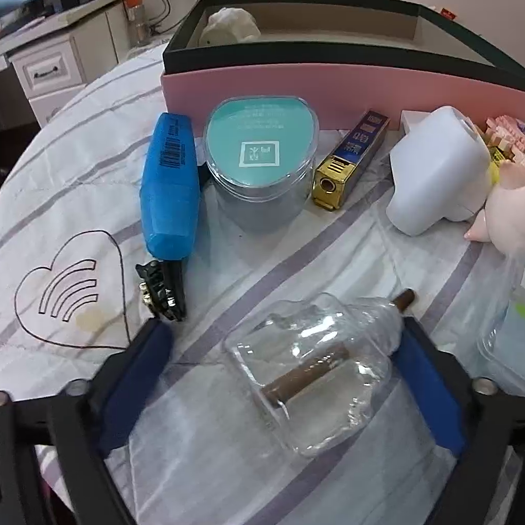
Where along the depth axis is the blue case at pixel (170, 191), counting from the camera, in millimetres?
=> approximately 120 millimetres
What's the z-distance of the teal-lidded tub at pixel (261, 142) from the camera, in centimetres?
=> approximately 13.1 centimetres
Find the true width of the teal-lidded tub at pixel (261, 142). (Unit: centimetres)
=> approximately 4.3 centimetres
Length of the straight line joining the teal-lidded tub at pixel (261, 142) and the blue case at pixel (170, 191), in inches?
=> approximately 1.7 inches
